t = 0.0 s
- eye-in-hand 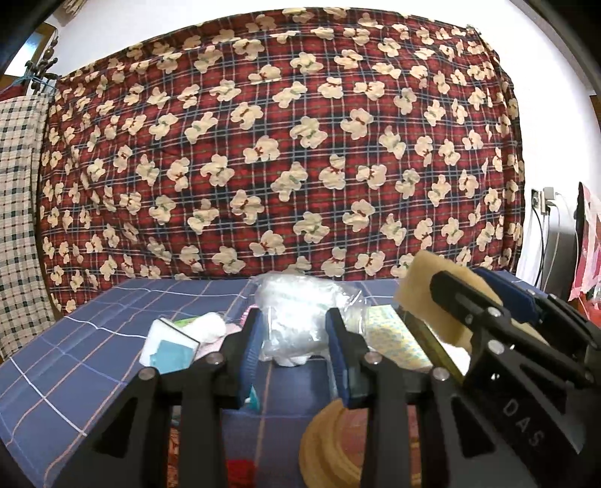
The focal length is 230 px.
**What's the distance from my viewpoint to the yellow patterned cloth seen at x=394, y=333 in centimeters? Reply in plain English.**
About 21.6 cm.

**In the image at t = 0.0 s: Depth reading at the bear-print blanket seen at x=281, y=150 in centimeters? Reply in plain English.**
Maybe 44.0 cm.

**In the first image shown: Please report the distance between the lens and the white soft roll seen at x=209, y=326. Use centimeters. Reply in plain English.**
Depth: 23.5 cm.

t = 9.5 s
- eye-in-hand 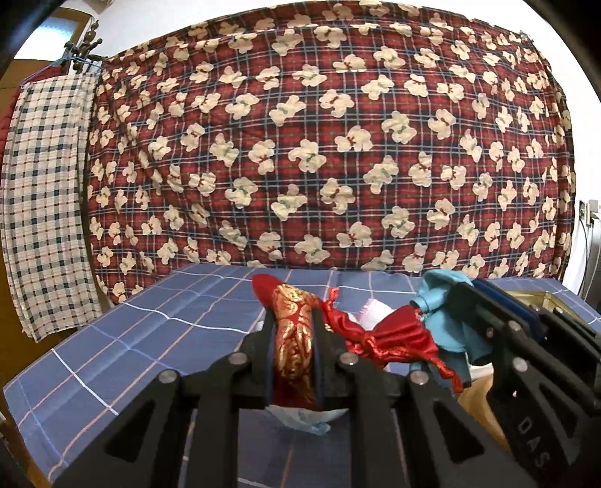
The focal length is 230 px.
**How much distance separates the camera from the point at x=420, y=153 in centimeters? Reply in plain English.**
About 39.8 cm from the camera.

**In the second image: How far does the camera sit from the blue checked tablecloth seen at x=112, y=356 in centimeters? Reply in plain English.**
That's 20.7 cm.

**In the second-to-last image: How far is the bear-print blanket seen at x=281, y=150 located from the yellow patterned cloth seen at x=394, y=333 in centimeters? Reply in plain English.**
39.8 cm or so.

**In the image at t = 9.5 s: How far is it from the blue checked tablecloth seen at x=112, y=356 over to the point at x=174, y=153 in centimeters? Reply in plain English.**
Approximately 48.4 cm.

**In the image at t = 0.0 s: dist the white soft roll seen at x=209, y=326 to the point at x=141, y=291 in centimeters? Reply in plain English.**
The distance is about 34.7 cm.

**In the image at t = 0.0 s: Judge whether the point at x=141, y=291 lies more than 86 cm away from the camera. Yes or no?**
no

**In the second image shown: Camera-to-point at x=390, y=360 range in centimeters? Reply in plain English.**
It's 9.6 cm away.

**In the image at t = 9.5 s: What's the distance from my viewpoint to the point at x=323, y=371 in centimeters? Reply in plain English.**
Roughly 7.4 cm from the viewpoint.

